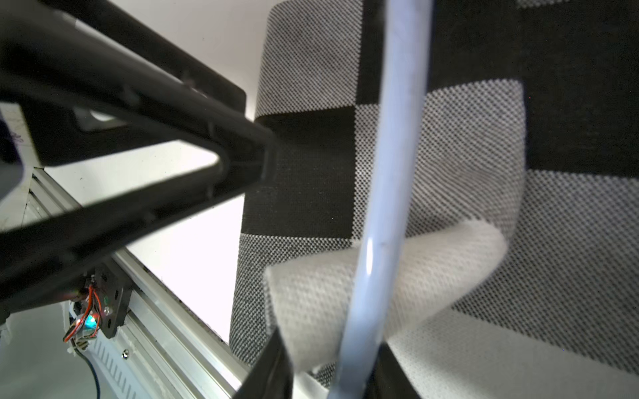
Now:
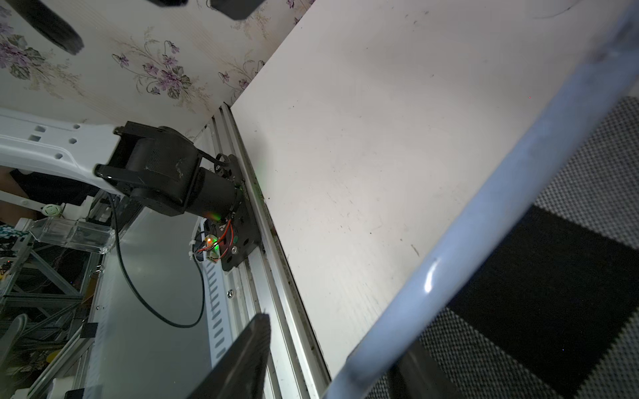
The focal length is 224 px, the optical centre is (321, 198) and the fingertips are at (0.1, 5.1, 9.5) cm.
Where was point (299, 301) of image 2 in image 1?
[194, 315]
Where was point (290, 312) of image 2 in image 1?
[192, 334]
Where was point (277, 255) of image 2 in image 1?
[157, 286]
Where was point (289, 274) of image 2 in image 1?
[173, 295]
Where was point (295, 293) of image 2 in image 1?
[187, 310]
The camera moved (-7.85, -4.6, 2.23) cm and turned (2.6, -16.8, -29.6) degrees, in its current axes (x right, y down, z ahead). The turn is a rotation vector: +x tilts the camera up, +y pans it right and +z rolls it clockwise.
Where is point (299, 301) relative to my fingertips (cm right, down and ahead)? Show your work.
In image 1: (194, 315)
Lens distortion: small
Corrected for the turn = (194, 315) rotated by (-2.6, 16.8, 29.6) degrees = (230, 257)
Disparity in x = 230 - 299 = -69 px
Pixels from centre = 230 - 321 = -91 px
Depth = (focal length × move right - pixels from centre × move ahead) / disparity = (224 × (-7.85) - (-91) × 2.23) / (-69) = (-1758.4 - (-202.93)) / (-69) = -1555.47 / (-69) = 22.5 cm
Right of the camera ≈ -2.3 cm
Down from the camera ≈ 9.7 cm
From the fingertips = (right, down, depth) - fingertips = (-2.3, 9.7, 22.5) - (0.1, 5.1, 9.5) = (-2.4, 4.6, 13.0) cm
If I closed now, would that point be between the fingertips? no
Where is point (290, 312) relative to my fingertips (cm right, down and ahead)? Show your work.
In image 1: (192, 334)
Lens distortion: small
Corrected for the turn = (192, 334) rotated by (-2.6, 16.8, 29.6) degrees = (221, 270)
Disparity in x = 221 - 290 = -69 px
Pixels from centre = 221 - 321 = -100 px
Depth = (focal length × move right - pixels from centre × move ahead) / disparity = (224 × (-7.85) - (-100) × 2.23) / (-69) = (-1758.4 - (-223)) / (-69) = -1535.4 / (-69) = 22.3 cm
Right of the camera ≈ -3.1 cm
Down from the camera ≈ 10.6 cm
From the fingertips = (right, down, depth) - fingertips = (-3.1, 10.6, 22.3) - (0.1, 5.1, 9.5) = (-3.2, 5.5, 12.8) cm
If I closed now, would that point be between the fingertips? no
